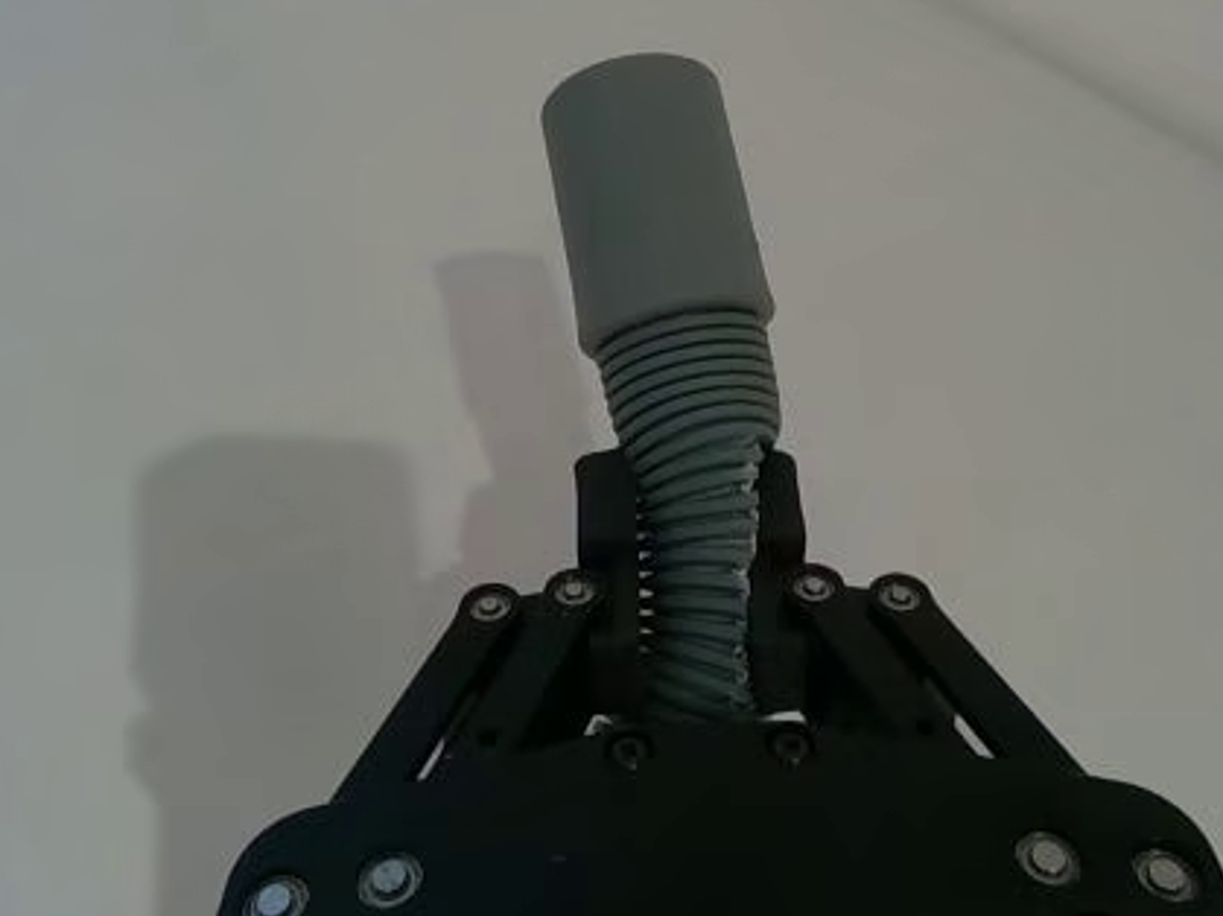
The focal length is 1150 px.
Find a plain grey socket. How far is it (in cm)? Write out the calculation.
Pixel: (664, 208)
Edges: (560, 217), (742, 179)
Apparent size = √((742 − 560)² + (217 − 179)²) = 186 px
Actual size ≈ 2.9 cm
Distance from the camera = focal length × actual size / apparent size = 1150 × 2.9 / 186 = 17.9 cm
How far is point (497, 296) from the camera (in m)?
0.310
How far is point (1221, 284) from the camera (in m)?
0.412
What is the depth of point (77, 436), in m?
0.258
